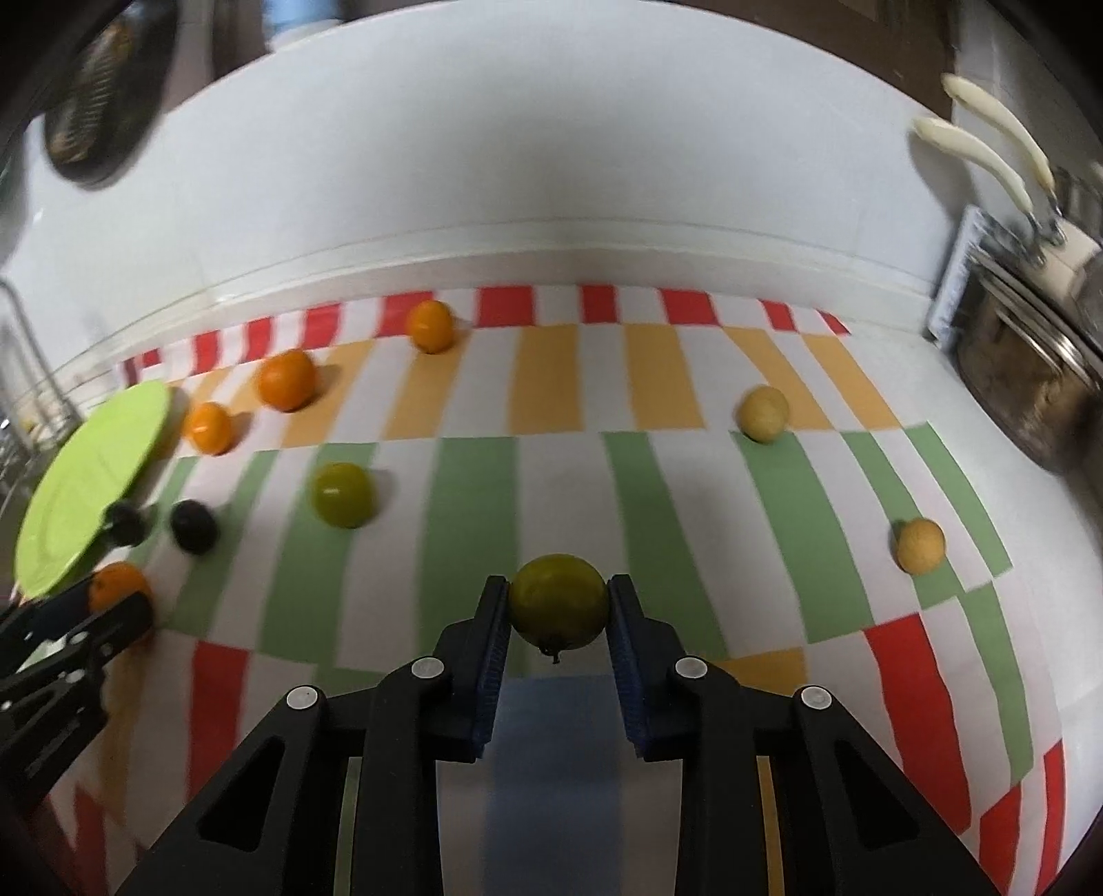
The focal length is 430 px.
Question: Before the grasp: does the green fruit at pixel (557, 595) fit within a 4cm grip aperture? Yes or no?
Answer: Yes

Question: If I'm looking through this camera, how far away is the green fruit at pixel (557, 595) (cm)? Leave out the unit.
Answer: 9.6

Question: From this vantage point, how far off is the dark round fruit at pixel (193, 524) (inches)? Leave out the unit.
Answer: 5.7

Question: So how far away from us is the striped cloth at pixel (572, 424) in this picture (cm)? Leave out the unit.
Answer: 21.0

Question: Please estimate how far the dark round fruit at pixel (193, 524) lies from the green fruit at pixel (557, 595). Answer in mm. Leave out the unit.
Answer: 180

